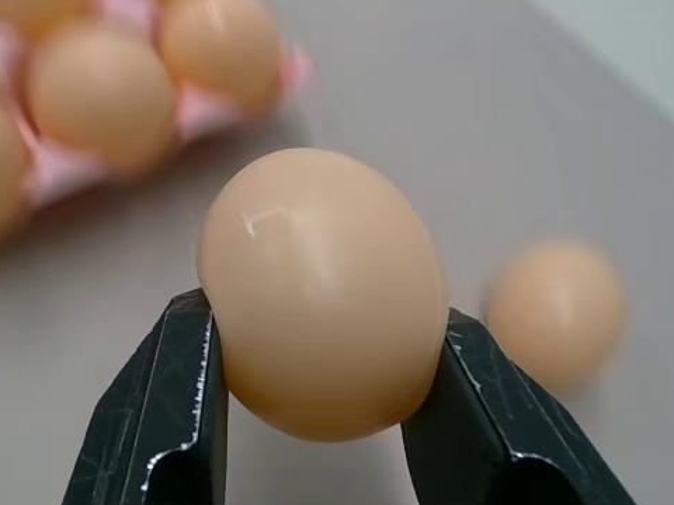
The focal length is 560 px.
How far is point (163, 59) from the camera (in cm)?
16.2
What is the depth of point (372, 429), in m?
0.07
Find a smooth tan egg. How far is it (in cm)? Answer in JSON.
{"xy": [322, 278], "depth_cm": 7.1}
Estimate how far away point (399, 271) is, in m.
0.07
